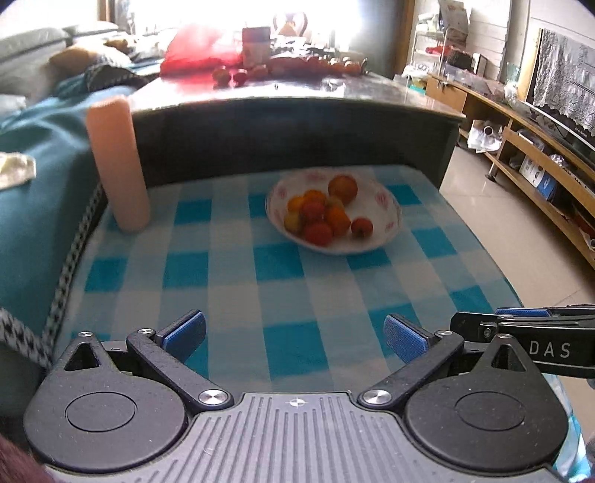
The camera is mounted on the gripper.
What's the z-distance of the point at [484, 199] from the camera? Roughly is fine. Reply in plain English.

The point at [484, 199] is at a depth of 105 cm.

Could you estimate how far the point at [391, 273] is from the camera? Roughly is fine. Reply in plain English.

Along the camera's viewing axis, the point at [391, 273] is 33 cm out.

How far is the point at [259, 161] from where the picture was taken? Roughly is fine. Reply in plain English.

Along the camera's viewing axis, the point at [259, 161] is 44 cm out.

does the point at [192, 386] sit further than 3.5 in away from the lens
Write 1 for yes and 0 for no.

0

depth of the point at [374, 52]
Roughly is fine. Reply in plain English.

In this image, the depth of the point at [374, 52] is roughly 229 cm.

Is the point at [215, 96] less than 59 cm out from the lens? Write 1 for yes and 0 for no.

1

